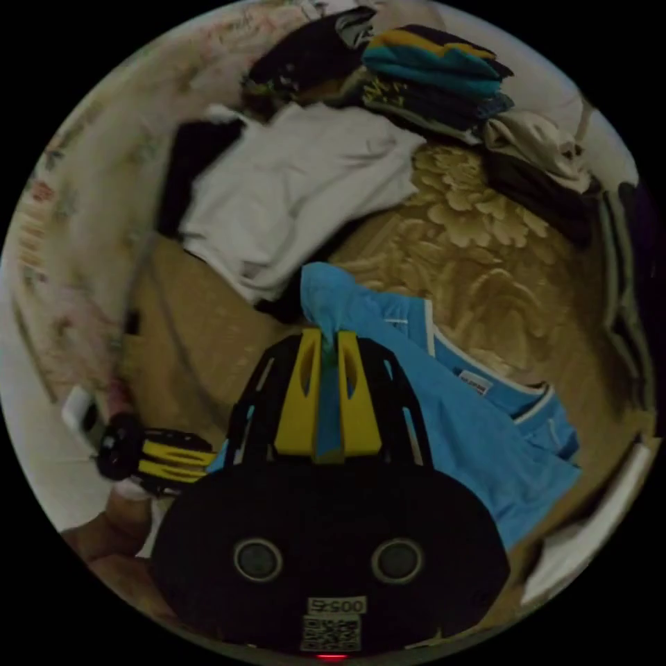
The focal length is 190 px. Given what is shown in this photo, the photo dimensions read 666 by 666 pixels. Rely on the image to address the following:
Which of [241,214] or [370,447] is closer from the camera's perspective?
[370,447]

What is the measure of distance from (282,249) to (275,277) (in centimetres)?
4.2

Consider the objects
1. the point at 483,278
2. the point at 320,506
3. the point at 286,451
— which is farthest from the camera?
the point at 483,278

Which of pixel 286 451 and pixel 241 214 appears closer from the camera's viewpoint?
pixel 286 451

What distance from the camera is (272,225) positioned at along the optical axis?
0.841 feet

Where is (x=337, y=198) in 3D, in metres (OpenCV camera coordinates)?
(0.007, -0.209, 0.246)

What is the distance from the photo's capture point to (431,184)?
260mm

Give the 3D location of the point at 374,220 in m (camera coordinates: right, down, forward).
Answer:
(0.070, -0.201, 0.291)

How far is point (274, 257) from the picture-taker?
0.256 metres

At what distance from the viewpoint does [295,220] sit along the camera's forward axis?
25.4cm

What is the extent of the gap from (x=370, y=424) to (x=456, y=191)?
1.304 ft

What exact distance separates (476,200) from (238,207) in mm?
413

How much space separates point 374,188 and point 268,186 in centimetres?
17.4

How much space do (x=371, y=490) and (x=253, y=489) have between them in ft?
0.108

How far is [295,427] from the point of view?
0.218 ft

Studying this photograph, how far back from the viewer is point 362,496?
0.139 ft

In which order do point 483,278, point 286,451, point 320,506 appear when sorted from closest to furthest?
point 320,506, point 286,451, point 483,278

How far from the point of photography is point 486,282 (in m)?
0.224

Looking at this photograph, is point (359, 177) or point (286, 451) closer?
point (286, 451)

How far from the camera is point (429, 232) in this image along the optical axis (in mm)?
260

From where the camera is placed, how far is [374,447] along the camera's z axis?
62 millimetres

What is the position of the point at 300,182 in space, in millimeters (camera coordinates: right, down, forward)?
(-50, -247, 245)

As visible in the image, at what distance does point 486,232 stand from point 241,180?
1.450 ft
